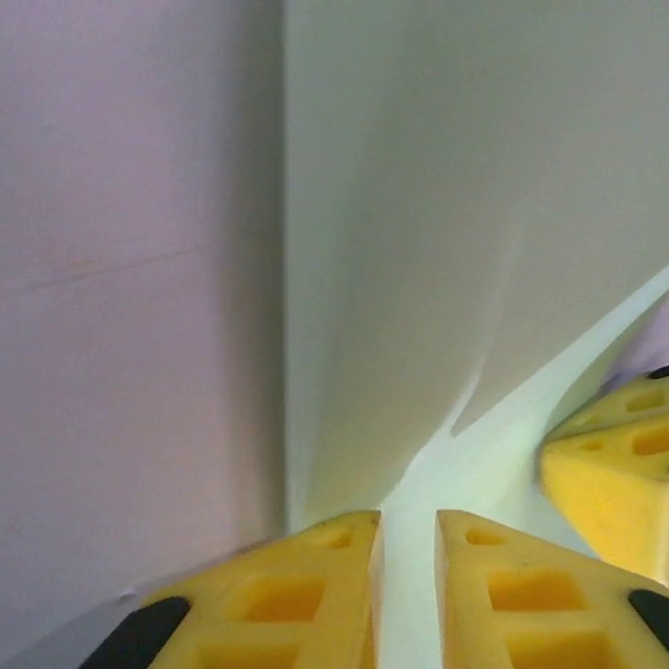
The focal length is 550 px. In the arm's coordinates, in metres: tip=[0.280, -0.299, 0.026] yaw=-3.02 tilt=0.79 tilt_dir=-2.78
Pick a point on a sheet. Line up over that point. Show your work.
Sheet: pixel (509, 208)
Where the gripper would land: (369, 513)
Gap right in the image ≈ 0.035 m
Gap up in the image ≈ 0.053 m
Image right, in the arm's axes = (cos(yaw), sin(yaw)) = (cos(-3.02), sin(-3.02)) = (-0.993, -0.121)
Image up, in the arm's axes = (-sin(yaw), cos(yaw)) = (0.121, -0.993)
Move = gap right × image right + gap up × image up = 0.035 × (-0.993, -0.121) + 0.053 × (0.121, -0.993) = (-0.028, -0.057) m
Target = tip + move = (0.280, -0.299) + (-0.028, -0.057) = (0.252, -0.356) m
Distance to move = √((-0.028)² + (-0.057)²) = 0.064 m
Lined up to begin with (within 0.02 m)? 0.064 ≥ 0.02, so no
